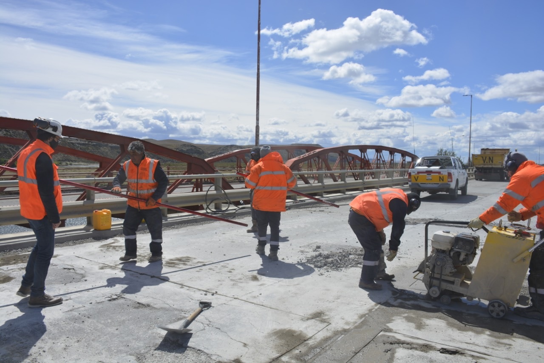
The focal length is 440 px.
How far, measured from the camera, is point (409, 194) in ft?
17.6

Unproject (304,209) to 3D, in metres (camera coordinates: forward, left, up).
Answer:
(13.00, -0.95, -0.83)

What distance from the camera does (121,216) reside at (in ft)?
35.1

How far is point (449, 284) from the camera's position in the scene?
486cm

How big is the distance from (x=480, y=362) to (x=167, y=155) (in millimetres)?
11313

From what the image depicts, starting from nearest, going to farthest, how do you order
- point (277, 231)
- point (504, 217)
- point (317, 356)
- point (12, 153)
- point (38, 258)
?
point (317, 356) < point (38, 258) < point (277, 231) < point (504, 217) < point (12, 153)

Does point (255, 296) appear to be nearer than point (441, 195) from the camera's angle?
Yes

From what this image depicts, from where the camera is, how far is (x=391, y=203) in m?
5.23

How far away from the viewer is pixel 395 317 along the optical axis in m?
4.48

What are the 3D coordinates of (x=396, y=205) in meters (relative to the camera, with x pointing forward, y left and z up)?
(5.20, -1.48, -0.28)

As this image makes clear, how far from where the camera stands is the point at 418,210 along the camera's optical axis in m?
13.4

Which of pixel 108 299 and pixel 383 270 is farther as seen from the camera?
pixel 383 270

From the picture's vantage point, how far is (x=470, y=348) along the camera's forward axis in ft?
12.4

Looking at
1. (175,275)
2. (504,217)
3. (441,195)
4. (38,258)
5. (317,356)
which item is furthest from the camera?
(441,195)

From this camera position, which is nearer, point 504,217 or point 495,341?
point 495,341

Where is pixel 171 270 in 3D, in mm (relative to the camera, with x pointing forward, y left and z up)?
(5996, 1373, -1225)

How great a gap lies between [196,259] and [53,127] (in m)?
2.93

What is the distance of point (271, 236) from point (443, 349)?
3532 millimetres

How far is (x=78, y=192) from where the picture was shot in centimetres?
2039

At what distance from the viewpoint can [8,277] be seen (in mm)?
5480

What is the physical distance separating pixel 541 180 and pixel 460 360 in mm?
2239

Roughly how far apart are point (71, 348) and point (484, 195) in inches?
772

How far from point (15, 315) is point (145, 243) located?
3.59m
